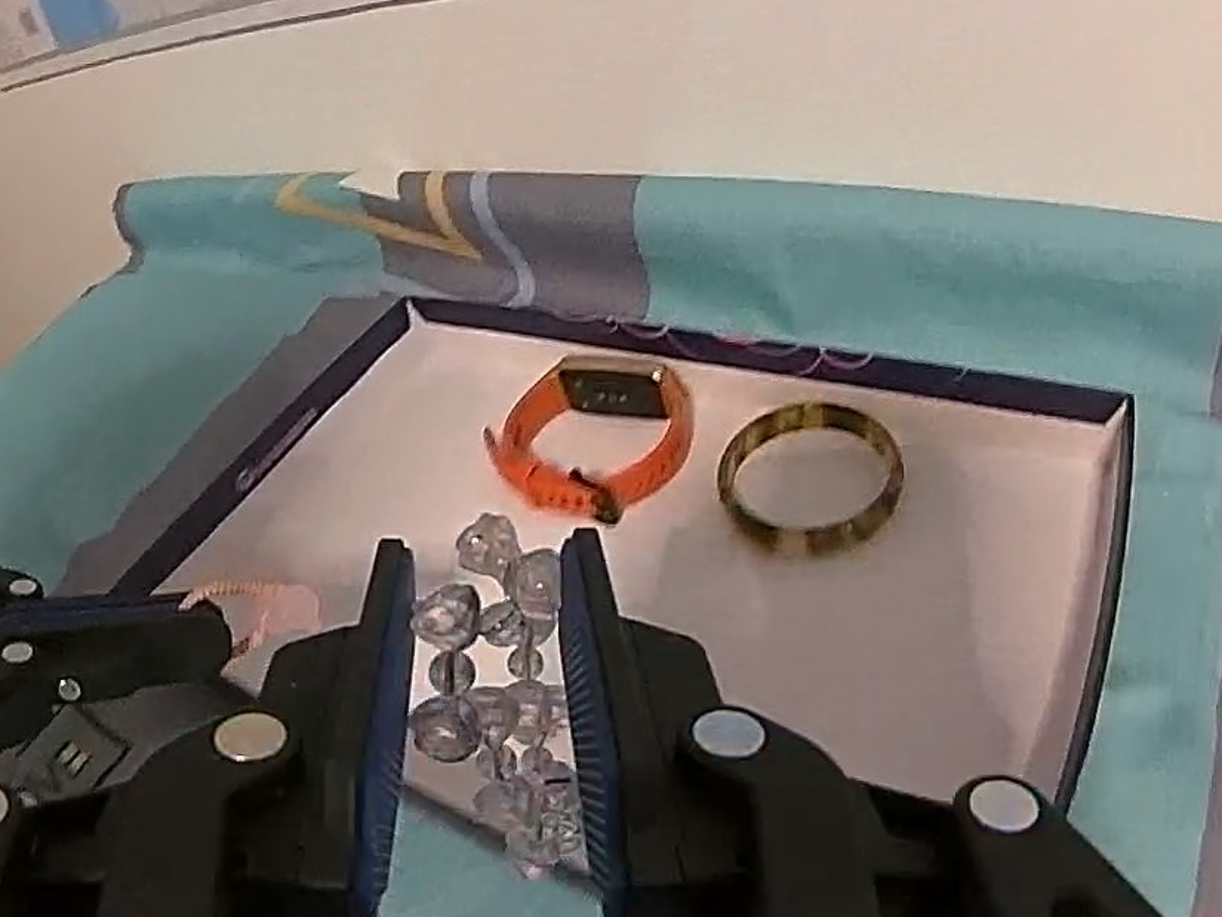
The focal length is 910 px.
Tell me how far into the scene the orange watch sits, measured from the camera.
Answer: 13.0 inches.
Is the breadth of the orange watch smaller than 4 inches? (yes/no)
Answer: Yes.
